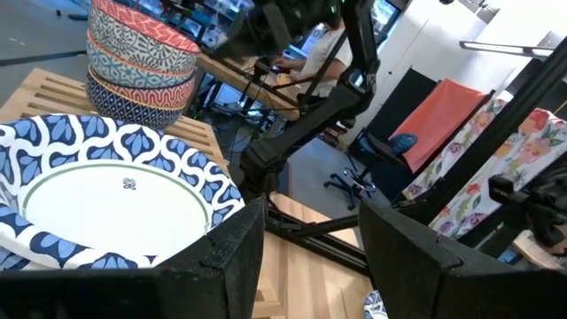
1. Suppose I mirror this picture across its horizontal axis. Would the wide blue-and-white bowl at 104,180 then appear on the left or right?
Left
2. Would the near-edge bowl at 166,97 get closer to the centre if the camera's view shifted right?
No
